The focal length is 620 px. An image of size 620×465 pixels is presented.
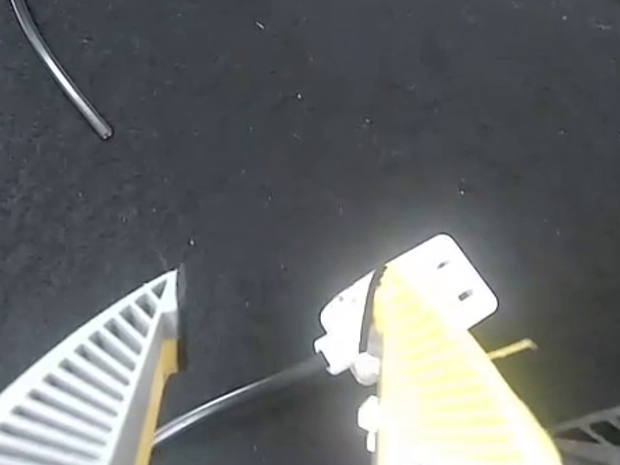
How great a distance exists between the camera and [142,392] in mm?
98

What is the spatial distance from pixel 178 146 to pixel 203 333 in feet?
0.238

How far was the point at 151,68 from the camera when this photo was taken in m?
0.241

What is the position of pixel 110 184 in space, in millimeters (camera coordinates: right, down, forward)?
(-70, -17, 213)

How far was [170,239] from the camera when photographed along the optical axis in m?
0.207

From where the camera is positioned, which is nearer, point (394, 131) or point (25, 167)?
point (25, 167)

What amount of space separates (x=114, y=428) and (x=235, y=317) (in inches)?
4.46

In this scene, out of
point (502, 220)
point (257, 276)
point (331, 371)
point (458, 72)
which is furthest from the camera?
point (458, 72)

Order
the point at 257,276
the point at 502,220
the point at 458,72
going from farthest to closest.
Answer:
the point at 458,72, the point at 502,220, the point at 257,276

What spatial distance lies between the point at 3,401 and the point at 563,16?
293 mm

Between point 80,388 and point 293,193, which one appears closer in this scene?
point 80,388

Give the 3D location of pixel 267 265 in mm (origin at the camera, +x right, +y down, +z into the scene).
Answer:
(-15, 11, 210)

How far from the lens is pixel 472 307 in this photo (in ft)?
0.633

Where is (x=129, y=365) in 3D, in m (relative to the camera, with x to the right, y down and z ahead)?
(-0.029, 0.022, 0.099)

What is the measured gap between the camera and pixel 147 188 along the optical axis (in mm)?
215

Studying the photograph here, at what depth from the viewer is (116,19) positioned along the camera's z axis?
0.819 feet

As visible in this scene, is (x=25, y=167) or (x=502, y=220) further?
(x=502, y=220)

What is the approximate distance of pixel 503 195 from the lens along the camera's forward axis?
244mm

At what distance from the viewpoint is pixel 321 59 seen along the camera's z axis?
25.9cm

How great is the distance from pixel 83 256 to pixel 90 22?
0.108m

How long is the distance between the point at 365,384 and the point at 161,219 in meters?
0.086

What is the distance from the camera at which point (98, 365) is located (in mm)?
98

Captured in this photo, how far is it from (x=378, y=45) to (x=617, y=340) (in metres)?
0.146
